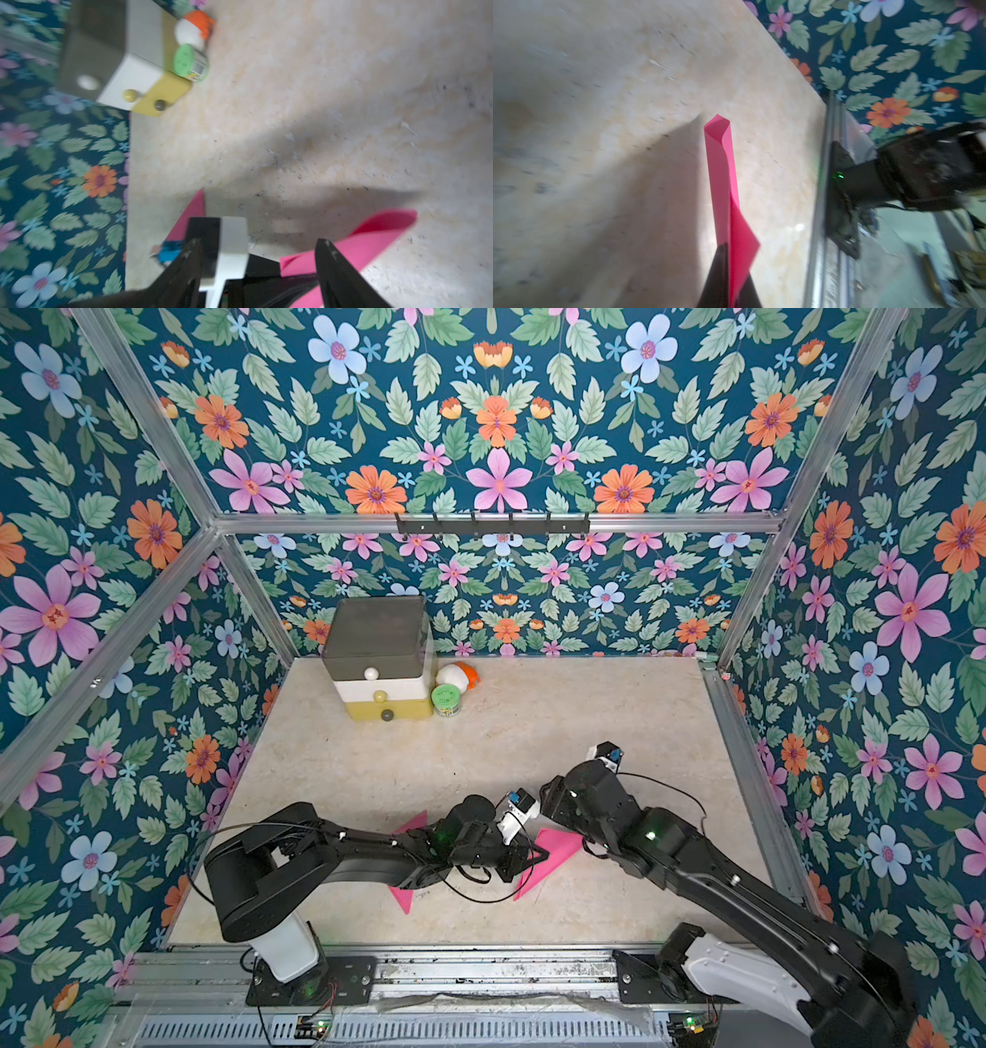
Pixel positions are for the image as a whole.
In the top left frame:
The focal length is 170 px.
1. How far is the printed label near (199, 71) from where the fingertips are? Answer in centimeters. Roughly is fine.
~41 centimeters
